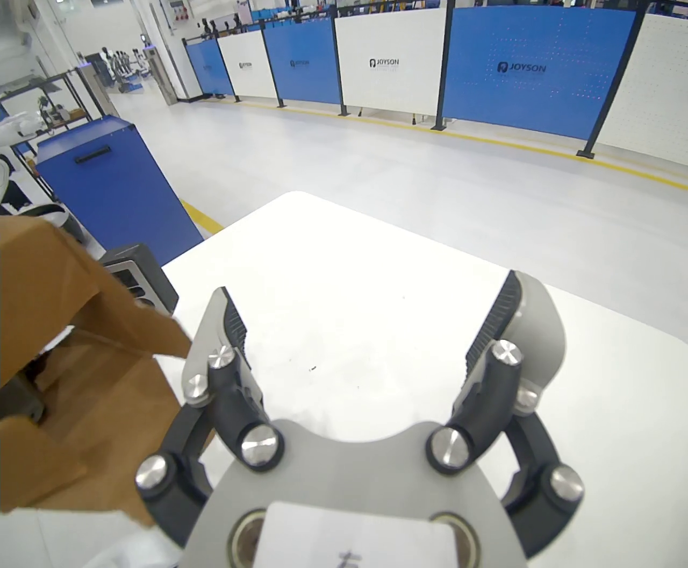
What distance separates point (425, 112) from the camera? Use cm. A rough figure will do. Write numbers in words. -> Two hundred eighty-nine centimetres
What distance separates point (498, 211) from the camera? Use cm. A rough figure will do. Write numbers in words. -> One hundred eighty-two centimetres
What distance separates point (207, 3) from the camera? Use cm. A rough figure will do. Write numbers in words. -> Three hundred eighty-six centimetres
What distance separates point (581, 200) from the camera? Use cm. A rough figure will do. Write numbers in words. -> One hundred eighty-five centimetres
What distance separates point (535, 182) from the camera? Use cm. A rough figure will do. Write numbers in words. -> Two hundred five centimetres
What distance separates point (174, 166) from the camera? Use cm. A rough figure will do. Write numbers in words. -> Two hundred seventy-nine centimetres
